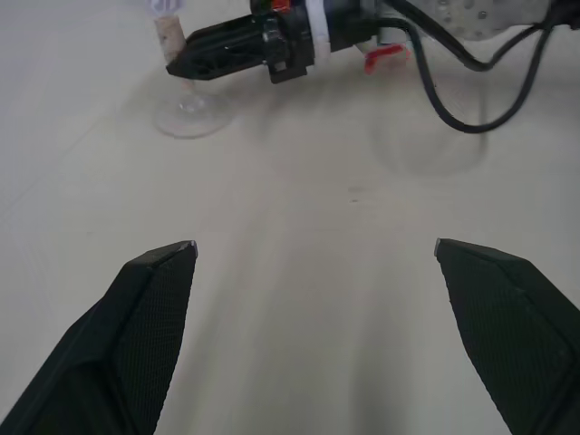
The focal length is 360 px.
Is the point at column 497, row 177 farther from the camera than the point at column 175, row 356? Write 1 for yes and 0 for no.

1

Depth reading at the point at column 250, row 217? No need to be exact.

~23 centimeters

I'm wondering how far the point at column 484, row 305 is from the point at column 376, row 410. No need to be exact.

~10 centimeters

Quick one: depth of the point at column 381, row 164? No need to be exact.

~25 centimeters

Who's farther from the camera here, the point at column 376, row 410 or the point at column 119, row 129?

the point at column 119, row 129

From the camera's point of view, is the point at column 484, row 305 more than 3.8 centimeters away? Write 1 for yes and 0 for no.

1

